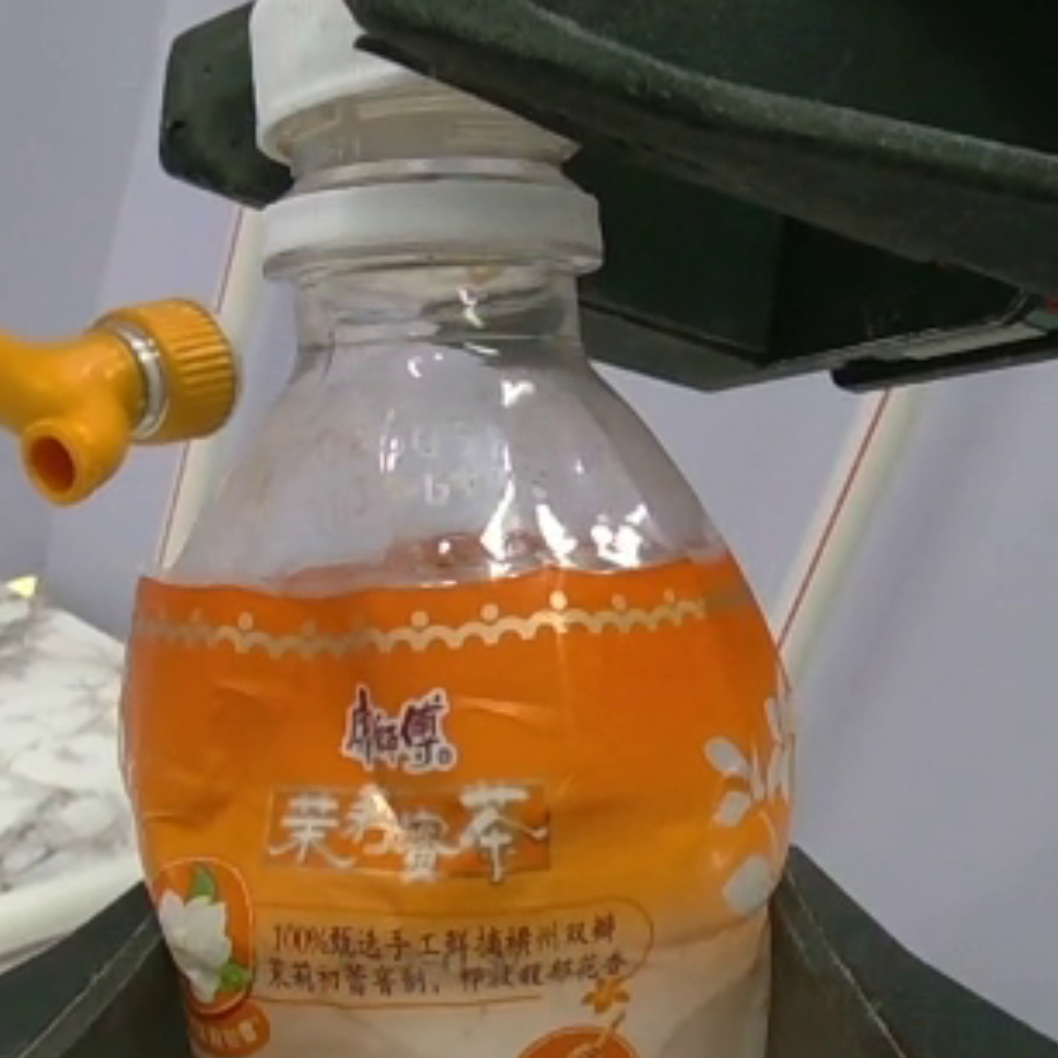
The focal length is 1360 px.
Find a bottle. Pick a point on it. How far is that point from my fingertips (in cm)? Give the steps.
Where the fingertips would meet: pixel (496, 877), depth ≈ 14.9 cm
Bottle: pixel (447, 900), depth ≈ 10.3 cm
Forward = object depth - fingertip depth = 10.3 - 14.9 = -4.6 cm
Right of the fingertips ≈ -0.2 cm
Down from the fingertips ≈ -0.4 cm
Straight-line distance = sqrt(forward^2 + right^2 + down^2) = sqrt((-4.6)^2 + (-0.2)^2 + (-0.4)^2) = 4.6 cm
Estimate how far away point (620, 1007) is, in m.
0.108
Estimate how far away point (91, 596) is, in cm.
95.4
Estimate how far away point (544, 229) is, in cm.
11.3
